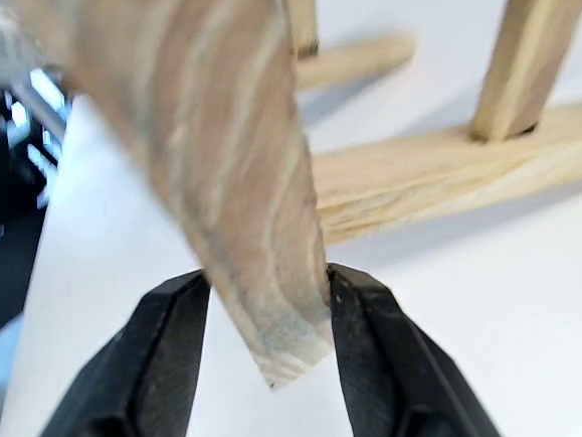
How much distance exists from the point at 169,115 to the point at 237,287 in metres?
0.04

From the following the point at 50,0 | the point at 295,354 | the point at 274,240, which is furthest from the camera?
the point at 295,354

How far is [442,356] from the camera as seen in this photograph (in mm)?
60

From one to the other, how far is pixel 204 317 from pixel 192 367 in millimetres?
13

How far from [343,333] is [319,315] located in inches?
0.65

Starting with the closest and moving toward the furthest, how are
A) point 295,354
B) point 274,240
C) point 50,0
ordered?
point 50,0 → point 274,240 → point 295,354

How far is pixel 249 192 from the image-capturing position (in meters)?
0.07

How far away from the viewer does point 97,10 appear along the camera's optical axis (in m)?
0.05

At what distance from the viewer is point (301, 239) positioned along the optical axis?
2.98 inches

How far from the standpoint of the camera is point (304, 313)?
0.297ft

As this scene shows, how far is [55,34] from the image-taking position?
0.04 metres

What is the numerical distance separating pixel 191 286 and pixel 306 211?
3.4 centimetres

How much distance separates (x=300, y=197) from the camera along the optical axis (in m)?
0.07

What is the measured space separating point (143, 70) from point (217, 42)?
0.043 ft

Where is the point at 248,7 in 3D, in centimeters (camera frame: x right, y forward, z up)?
(-0.7, 5.3, 3.4)

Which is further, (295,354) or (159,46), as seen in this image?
(295,354)

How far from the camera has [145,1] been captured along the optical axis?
47 millimetres

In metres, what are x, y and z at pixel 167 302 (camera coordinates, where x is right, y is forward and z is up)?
(-0.029, 0.068, -0.019)

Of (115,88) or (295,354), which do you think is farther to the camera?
(295,354)

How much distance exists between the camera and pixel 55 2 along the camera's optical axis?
0.140 ft

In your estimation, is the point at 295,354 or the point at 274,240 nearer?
the point at 274,240

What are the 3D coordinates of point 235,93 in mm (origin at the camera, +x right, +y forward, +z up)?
(-10, 59, 23)

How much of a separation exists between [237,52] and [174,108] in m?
0.01
